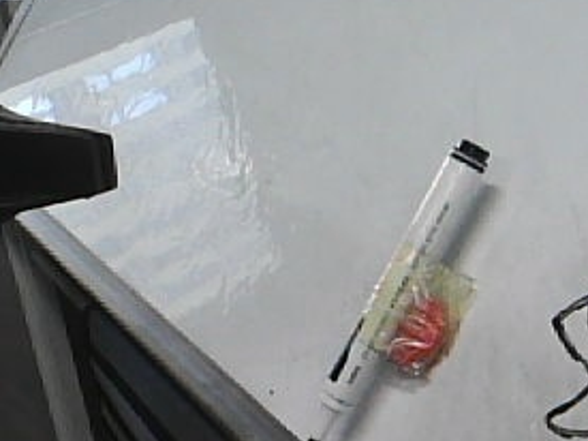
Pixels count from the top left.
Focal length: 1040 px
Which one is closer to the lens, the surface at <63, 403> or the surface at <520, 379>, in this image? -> I'd say the surface at <520, 379>.
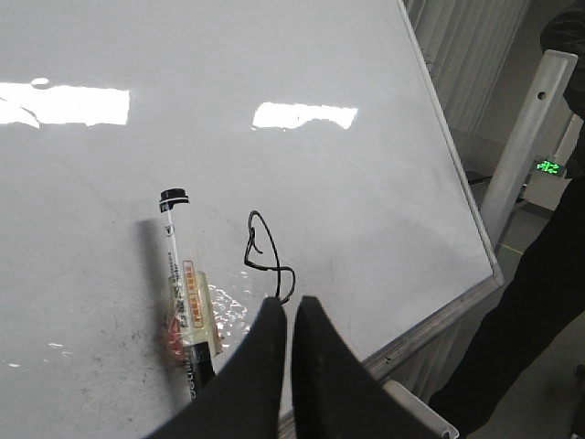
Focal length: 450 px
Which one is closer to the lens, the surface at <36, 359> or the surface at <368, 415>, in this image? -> I'd say the surface at <368, 415>.
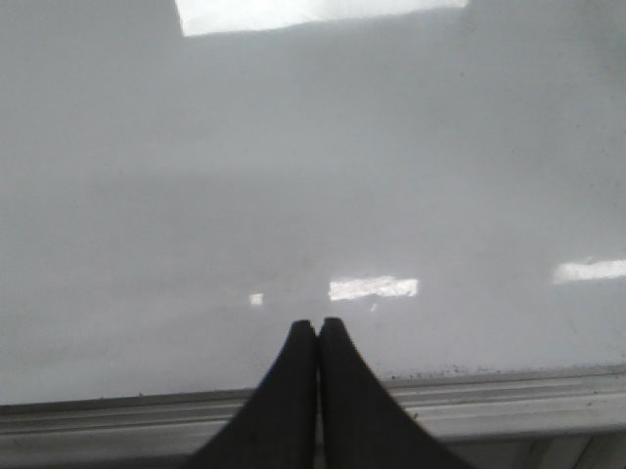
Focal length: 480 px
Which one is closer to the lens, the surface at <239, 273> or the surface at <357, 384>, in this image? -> I'd say the surface at <357, 384>.
